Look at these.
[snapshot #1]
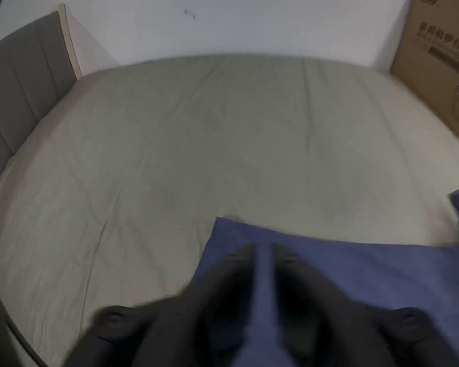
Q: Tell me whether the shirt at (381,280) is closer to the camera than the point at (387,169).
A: yep
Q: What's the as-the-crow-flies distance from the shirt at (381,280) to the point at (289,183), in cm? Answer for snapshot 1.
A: 18.3
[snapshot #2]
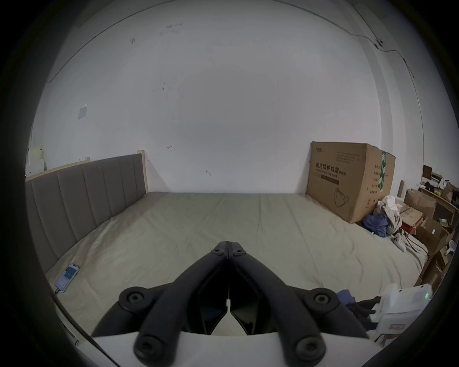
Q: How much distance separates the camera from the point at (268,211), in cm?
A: 81.4
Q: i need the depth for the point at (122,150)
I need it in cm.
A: 103.2
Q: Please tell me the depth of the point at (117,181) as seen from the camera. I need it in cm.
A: 69.8
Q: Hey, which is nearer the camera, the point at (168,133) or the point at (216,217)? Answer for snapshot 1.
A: point at (216,217)
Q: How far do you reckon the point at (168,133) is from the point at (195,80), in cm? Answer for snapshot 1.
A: 21.9
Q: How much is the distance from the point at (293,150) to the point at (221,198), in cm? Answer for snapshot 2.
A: 75.2
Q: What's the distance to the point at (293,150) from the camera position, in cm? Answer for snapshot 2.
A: 109.6
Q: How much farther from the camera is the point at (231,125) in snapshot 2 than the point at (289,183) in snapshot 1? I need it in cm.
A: 76.1
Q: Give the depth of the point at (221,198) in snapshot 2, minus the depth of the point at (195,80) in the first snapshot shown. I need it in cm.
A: 54.1
